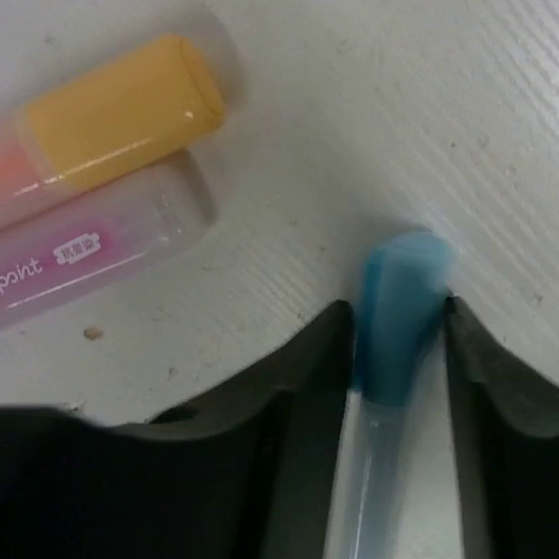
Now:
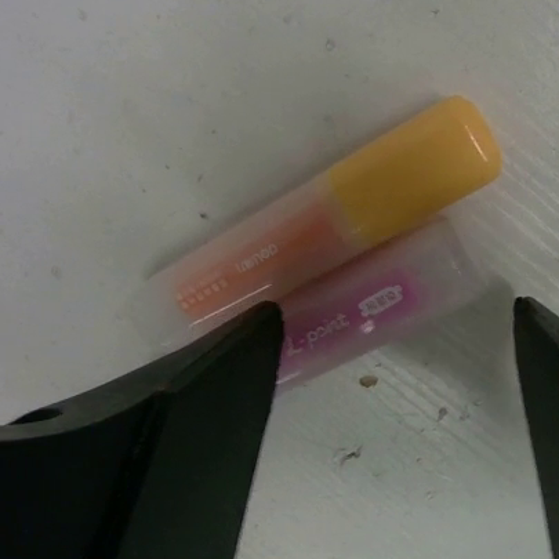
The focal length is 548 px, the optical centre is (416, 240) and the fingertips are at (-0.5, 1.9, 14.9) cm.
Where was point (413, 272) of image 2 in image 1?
[114, 221]
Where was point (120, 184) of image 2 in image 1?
out of view
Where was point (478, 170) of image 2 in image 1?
[184, 121]
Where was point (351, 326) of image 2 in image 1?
[45, 273]
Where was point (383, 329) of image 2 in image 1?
[80, 278]
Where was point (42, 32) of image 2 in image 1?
out of view
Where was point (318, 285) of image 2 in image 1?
[16, 227]
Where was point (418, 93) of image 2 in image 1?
[150, 26]
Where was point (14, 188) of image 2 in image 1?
out of view
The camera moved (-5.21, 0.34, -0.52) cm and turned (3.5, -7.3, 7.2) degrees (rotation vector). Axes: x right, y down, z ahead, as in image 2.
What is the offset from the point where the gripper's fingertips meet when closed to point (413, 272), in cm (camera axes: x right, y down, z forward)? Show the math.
In image 1: (114, 221)
Lens distortion: small
With the camera's turn undone = (114, 221) rotated by (-3.5, 7.3, -7.2) degrees = (201, 286)
Shift in x = 201 - 413 = -212 px
Pixels from centre = 201 - 416 = -215 px
Depth = (focal length * move right - pixels from centre * move ahead) / shift = (548 * (-5.21) - (-215) * (-0.52)) / (-212) = (-2855.08 - 111.8) / (-212) = -2966.88 / (-212) = 14.0 cm
Right of the camera = (x - centre x) * depth / focal length = (413 - 416) * 14.0 / 548 = -0.1 cm
Down from the camera = (y - centre y) * depth / focal length = (272 - 240) * 14.0 / 548 = 0.8 cm
Offset = (right, down, depth) - fingertips = (-0.1, 0.8, 14.0) - (-0.5, 1.9, 14.9) = (0.4, -1.1, -0.9) cm
Is that point where the fingertips would close? maybe
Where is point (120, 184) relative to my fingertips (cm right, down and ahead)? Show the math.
In image 1: out of view, so can't triangulate
Depth by eye ≈ 16.1 cm
Right of the camera = (x - centre x) * depth / focal length = (120 - 416) * 16.1 / 548 = -8.7 cm
Down from the camera = (y - centre y) * depth / focal length = (184 - 240) * 16.1 / 548 = -1.6 cm
Offset = (right, down, depth) - fingertips = (-8.7, -1.6, 16.1) - (-0.5, 1.9, 14.9) = (-8.2, -3.5, 1.2) cm
Is that point where the fingertips would close? no
